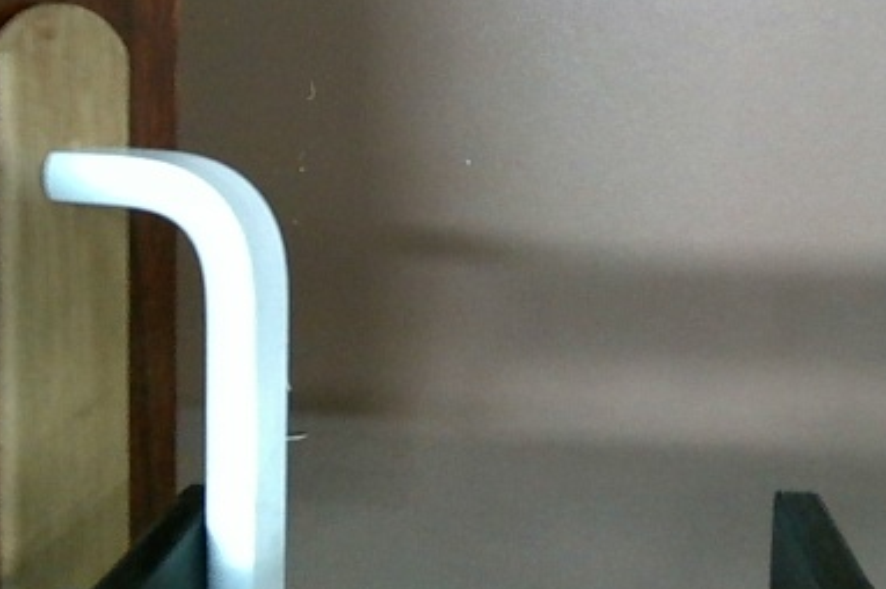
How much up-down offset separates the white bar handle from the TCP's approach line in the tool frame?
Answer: Up: 0.062 metres.
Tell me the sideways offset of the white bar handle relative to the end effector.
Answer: Left: 0.042 metres.
